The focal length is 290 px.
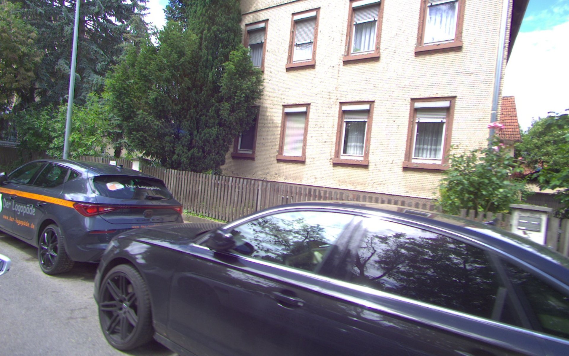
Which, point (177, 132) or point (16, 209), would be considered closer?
point (16, 209)

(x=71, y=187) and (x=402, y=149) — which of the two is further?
(x=402, y=149)

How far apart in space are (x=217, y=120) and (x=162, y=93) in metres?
1.75

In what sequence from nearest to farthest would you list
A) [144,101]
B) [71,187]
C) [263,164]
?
[71,187] < [144,101] < [263,164]

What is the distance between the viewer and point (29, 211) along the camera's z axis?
405 centimetres

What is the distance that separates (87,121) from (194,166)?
214 inches

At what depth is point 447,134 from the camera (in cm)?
745

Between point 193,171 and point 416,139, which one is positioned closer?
point 416,139

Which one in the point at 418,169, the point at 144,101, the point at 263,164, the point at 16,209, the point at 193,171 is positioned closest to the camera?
the point at 16,209

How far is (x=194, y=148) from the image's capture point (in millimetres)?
8827

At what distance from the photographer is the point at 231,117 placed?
9.19 m

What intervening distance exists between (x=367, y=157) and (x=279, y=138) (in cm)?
310

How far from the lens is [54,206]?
12.4 ft

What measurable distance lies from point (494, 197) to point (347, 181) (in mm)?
3973

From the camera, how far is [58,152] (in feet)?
39.5

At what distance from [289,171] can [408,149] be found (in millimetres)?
3724

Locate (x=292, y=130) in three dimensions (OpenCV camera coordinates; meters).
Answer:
(0.23, -1.80, 9.79)

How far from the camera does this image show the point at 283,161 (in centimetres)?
982

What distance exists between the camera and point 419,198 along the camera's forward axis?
763cm

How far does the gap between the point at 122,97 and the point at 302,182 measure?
5.73 m

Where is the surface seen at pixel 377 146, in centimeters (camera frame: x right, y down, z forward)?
(261, -106, 827)

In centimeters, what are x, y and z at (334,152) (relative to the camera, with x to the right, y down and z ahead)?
(147, -98, 894)

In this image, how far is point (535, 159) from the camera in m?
19.8
